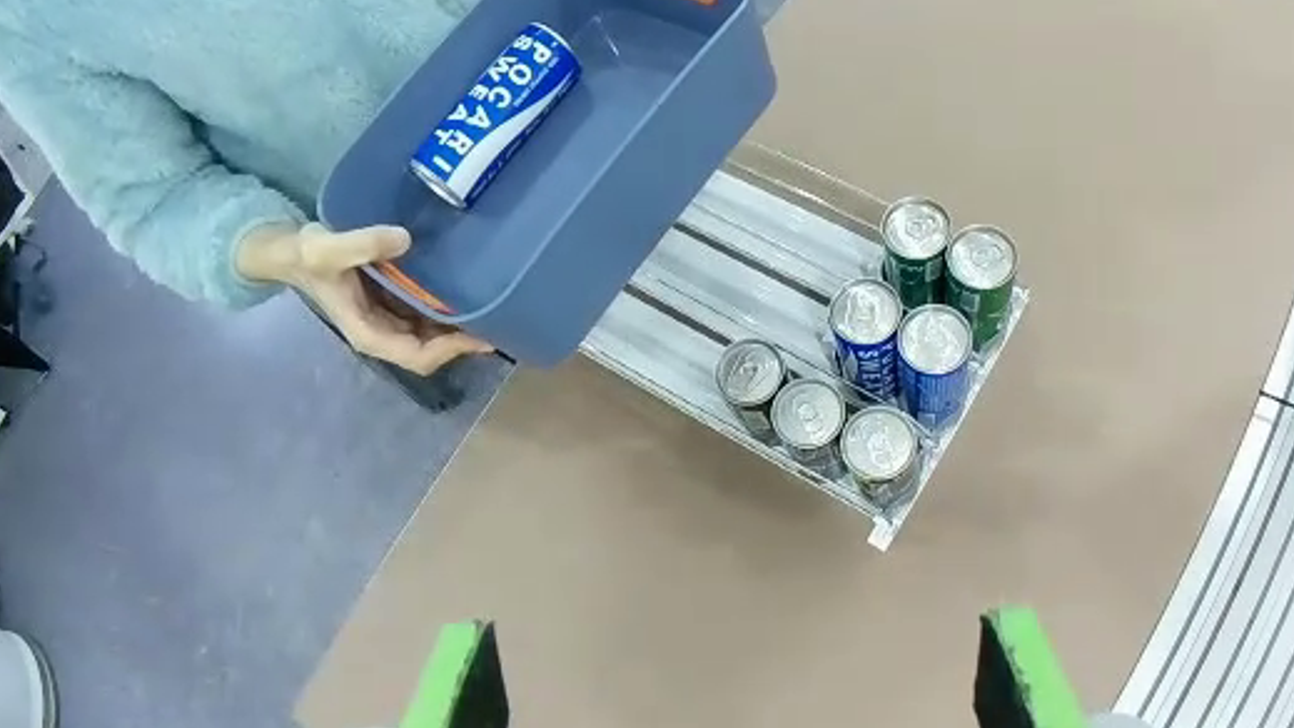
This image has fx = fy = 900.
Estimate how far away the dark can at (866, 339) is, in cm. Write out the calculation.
Real span ≈ 4.3 cm
Edge pixels: (834, 337), (897, 341)
Span in the image = √((897 − 834)² + (341 − 337)²) = 63 px
Depth = focal length × real span / span in the image = 900 × 4.3 / 63 = 61.4 cm
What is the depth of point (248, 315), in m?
2.04
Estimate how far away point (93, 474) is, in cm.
195.4
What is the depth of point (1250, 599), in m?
0.74
